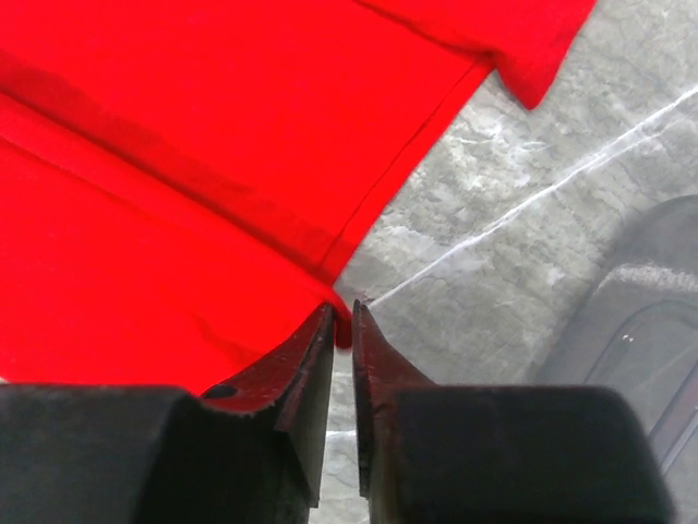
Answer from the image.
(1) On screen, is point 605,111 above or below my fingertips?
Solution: above
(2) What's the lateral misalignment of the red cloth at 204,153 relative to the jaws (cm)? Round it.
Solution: 5 cm left
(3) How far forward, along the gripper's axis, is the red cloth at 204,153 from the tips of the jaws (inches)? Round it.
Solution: 2 in
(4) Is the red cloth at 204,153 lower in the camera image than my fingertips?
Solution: no
